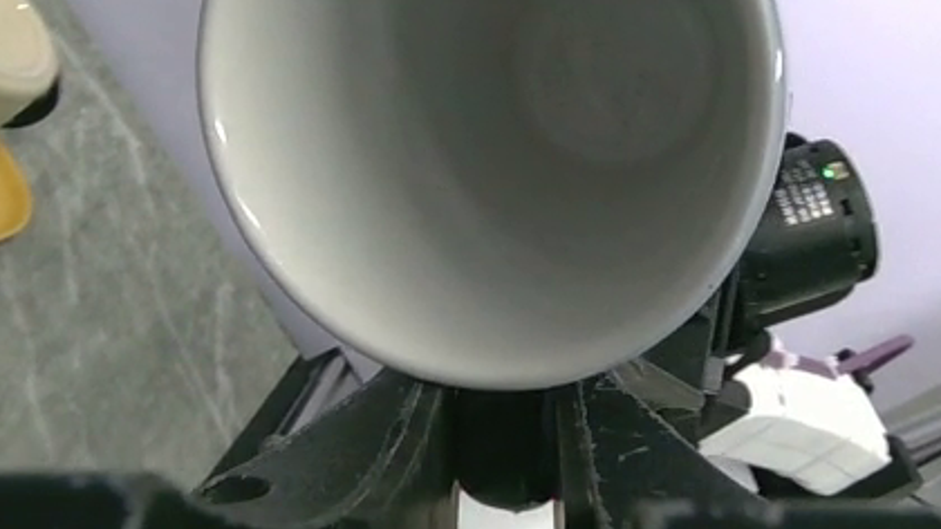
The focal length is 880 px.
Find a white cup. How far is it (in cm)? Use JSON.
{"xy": [494, 90], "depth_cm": 15.0}
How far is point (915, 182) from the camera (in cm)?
74.5
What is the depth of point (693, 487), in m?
0.079
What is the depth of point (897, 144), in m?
0.736
